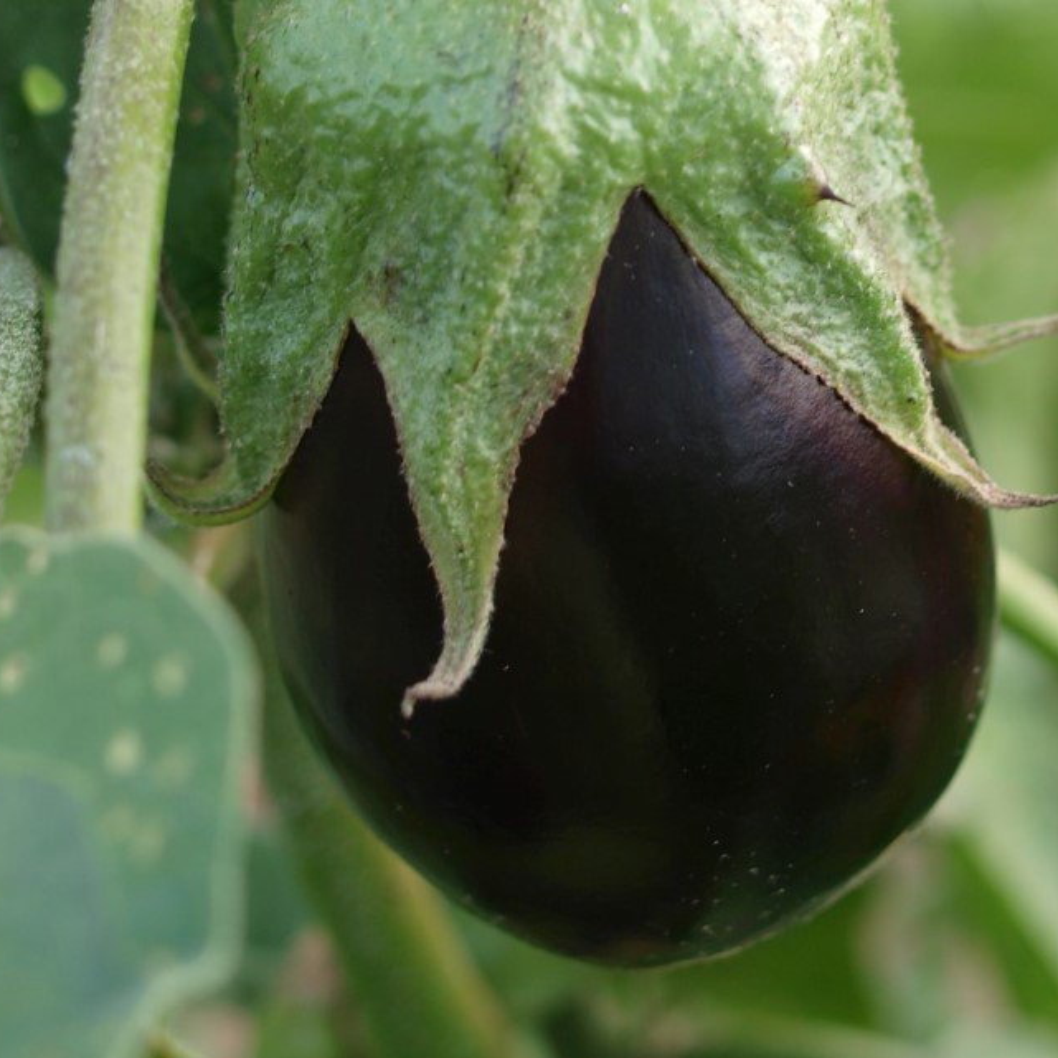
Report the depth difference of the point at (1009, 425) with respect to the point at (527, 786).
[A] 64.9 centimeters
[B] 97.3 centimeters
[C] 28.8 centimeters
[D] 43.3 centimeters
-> C
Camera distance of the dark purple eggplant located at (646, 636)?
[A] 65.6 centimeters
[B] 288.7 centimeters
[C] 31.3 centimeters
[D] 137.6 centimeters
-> C
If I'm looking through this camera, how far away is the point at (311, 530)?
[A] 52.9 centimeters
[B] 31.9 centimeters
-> B
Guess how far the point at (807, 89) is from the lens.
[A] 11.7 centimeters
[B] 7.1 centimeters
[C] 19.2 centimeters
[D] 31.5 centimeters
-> D
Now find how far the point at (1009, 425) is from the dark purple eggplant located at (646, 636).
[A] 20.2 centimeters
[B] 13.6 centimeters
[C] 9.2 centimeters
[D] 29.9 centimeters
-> D
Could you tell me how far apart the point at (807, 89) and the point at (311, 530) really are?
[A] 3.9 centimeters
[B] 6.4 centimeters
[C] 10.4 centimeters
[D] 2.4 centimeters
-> B
